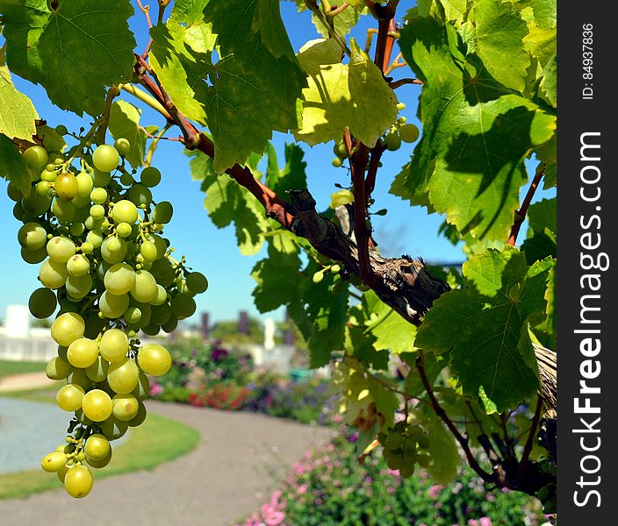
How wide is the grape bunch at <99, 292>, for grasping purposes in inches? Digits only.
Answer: 3.7
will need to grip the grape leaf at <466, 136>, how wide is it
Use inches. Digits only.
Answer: 4.7
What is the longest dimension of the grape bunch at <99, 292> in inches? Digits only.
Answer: 7.5
